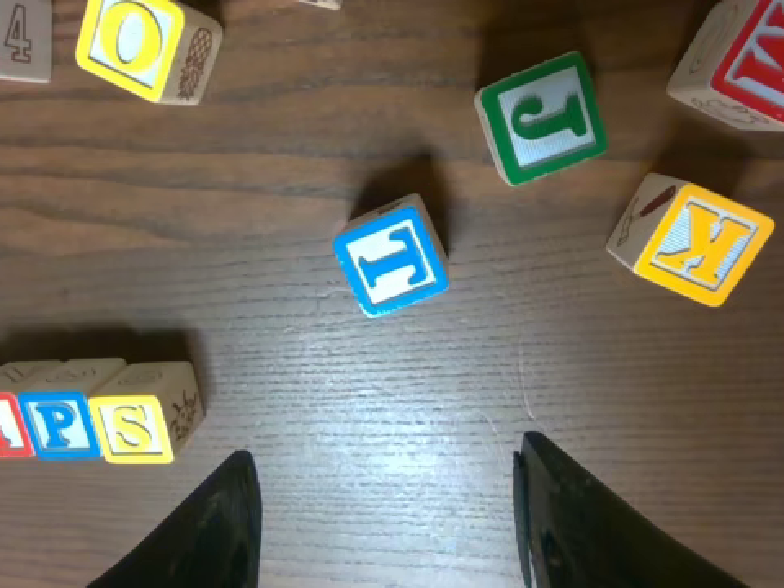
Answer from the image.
If the photo were cut vertically halfway between the yellow-faced block near (128, 415) and the yellowish cube near (688, 239), would the yellowish cube near (688, 239) be on the right or left piece? right
With x counting up from the image's left edge, would assigning the blue block near (386, 250)'s x to the green-framed cube near (538, 106) by mistake give an x that is too small or too large? too small
Working up from the photo's lower edge, would the green-framed cube near (538, 106) be met sooner than the yellow-faced block near (128, 415)? no
Was the camera aimed too far left to have the yellow-faced block near (128, 415) centred? no
To stack the blue block near (386, 250) on top of the green-framed cube near (538, 106), which way across the picture must the blue block near (386, 250) be moved, left or right? right
